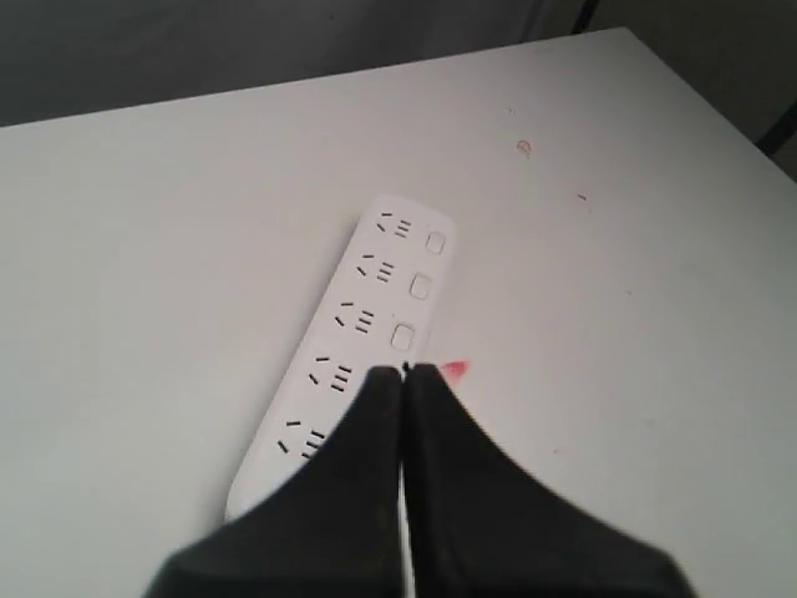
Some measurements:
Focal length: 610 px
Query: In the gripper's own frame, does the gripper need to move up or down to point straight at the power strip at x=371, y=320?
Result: down
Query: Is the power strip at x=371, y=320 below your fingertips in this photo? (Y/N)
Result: N
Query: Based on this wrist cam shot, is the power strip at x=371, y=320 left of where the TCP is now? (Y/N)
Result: Y
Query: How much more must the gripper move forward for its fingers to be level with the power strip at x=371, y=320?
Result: about 10.8 inches
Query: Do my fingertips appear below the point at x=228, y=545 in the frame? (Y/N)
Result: N
